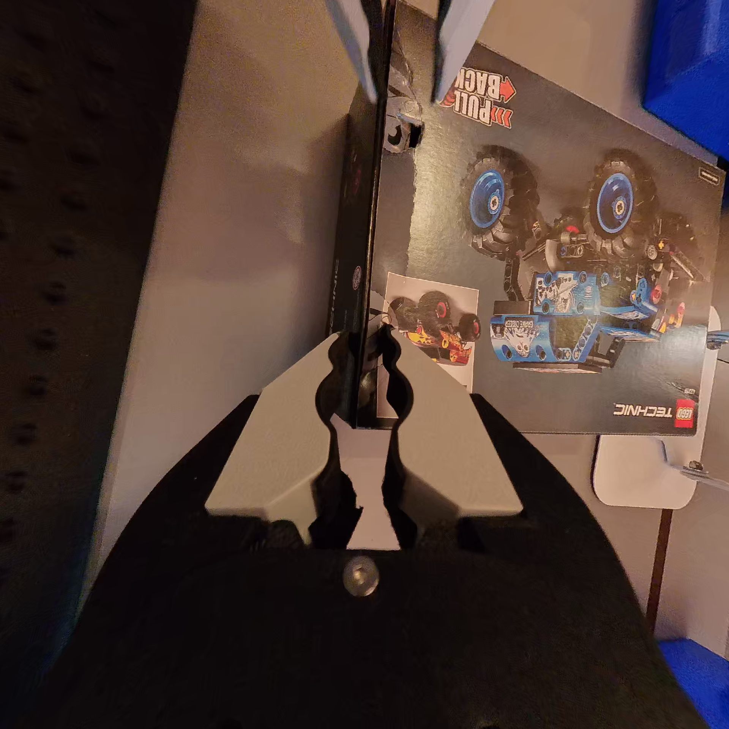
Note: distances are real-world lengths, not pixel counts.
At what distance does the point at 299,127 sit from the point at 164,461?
21.6 cm

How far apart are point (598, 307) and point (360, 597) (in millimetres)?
208

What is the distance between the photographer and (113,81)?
0.474 ft

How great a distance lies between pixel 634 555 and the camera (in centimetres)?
31.7

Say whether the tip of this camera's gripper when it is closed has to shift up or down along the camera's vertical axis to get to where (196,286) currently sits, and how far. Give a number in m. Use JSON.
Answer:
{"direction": "up", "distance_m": 0.030}

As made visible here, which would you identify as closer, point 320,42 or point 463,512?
point 463,512

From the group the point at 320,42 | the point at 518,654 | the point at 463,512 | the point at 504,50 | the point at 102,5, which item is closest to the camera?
the point at 518,654

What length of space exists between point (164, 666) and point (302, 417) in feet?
0.173

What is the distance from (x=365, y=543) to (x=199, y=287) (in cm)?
20.0

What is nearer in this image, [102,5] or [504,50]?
[102,5]

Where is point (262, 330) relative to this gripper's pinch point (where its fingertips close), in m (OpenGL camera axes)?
(-0.063, 0.006, -0.036)

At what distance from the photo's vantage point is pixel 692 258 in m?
0.209

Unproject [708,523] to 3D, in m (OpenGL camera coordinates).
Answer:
(0.406, -0.187, -0.360)

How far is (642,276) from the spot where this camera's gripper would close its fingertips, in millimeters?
185

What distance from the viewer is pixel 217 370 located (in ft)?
0.593

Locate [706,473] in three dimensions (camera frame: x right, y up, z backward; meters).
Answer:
(0.335, -0.107, -0.300)

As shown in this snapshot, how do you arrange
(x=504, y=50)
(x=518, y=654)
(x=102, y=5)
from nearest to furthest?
(x=518, y=654), (x=102, y=5), (x=504, y=50)

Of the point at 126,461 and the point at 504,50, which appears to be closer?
the point at 126,461

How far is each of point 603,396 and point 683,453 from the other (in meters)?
0.253

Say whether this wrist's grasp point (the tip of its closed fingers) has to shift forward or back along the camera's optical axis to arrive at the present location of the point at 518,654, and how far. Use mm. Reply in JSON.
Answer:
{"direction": "back", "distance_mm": 111}

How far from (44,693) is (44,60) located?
223 millimetres

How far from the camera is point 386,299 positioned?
5.59 inches

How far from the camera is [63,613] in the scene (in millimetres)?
152

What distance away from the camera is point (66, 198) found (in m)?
0.139

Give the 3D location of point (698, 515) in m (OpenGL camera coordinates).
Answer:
(0.385, -0.174, -0.353)

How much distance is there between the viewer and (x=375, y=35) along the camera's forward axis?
0.328ft

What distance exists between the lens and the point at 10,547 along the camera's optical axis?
0.451 feet
